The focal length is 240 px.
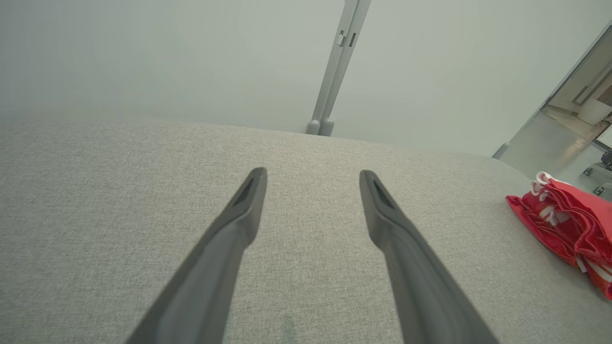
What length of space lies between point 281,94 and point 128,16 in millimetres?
360

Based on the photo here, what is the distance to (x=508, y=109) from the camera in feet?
2.831

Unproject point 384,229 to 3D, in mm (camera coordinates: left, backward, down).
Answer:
(-26, -76, 21)

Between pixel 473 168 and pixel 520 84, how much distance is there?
0.630 metres

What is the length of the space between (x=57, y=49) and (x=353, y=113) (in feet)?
2.389

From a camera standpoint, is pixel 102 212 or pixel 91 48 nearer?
pixel 102 212

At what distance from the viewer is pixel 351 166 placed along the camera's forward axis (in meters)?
0.343

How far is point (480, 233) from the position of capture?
0.975 feet

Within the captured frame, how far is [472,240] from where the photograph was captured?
0.283 meters

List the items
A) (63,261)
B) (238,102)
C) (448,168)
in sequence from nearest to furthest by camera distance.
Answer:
(63,261) < (448,168) < (238,102)

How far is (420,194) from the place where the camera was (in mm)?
329

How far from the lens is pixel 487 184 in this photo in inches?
16.25

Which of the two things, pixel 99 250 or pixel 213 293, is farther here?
pixel 99 250

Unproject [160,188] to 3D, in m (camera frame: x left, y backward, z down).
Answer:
(0.145, -0.231, 0.024)

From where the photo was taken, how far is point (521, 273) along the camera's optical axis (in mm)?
264

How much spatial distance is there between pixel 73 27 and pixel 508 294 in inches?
32.32

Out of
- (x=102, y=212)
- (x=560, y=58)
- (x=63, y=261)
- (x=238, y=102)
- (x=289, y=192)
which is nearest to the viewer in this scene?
(x=63, y=261)

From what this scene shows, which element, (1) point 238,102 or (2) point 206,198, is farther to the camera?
(1) point 238,102

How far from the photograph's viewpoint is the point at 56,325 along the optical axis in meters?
0.135

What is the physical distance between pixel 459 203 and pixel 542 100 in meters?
0.928

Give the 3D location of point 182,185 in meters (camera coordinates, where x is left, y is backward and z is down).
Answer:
(0.128, -0.240, 0.022)

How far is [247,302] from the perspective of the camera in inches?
6.81

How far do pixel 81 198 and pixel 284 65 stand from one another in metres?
0.494
